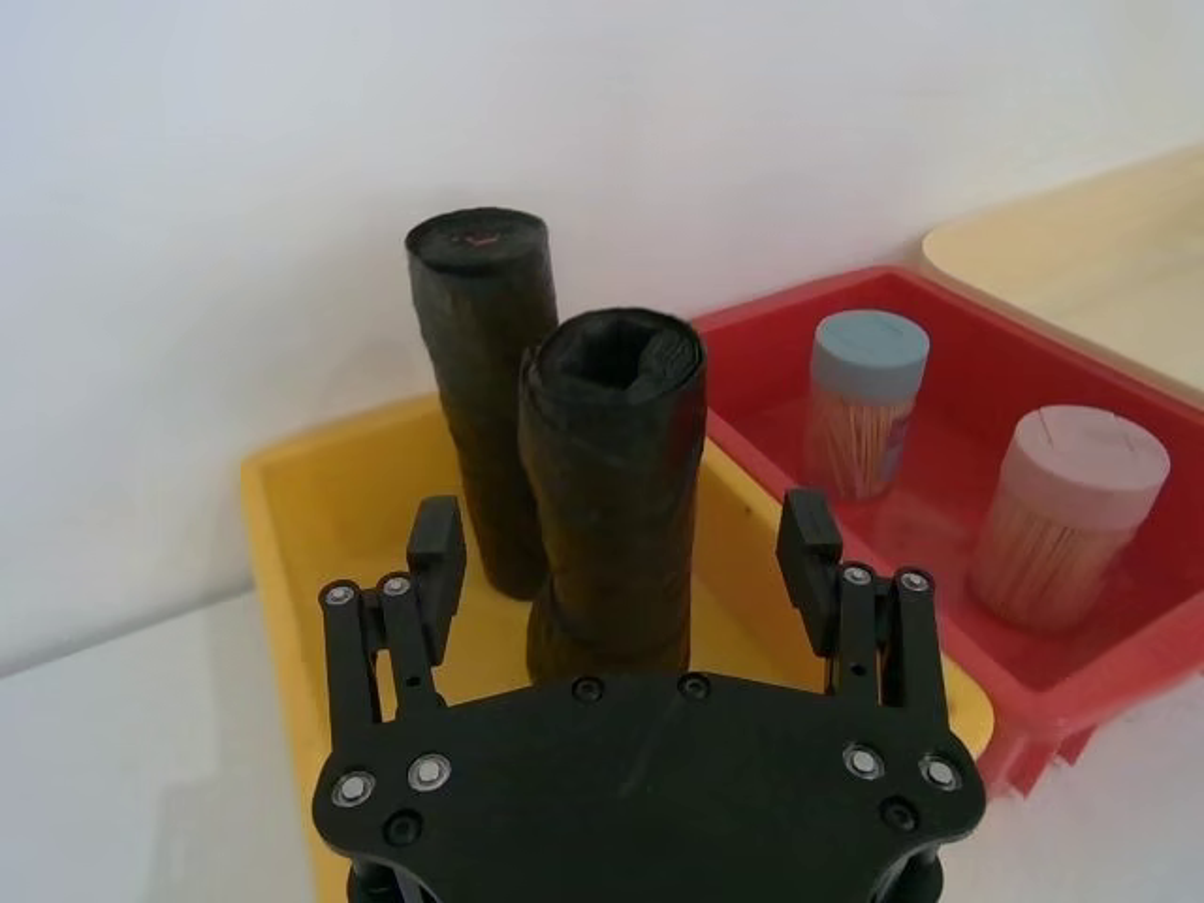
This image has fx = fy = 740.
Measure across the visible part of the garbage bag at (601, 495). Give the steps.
Actual size ≈ 4.3 cm
Edges: (535, 495), (695, 495)
Apparent size = 695 − 535 = 160 px
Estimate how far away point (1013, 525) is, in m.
0.291
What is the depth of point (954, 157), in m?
0.441
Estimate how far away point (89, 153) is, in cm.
23.2
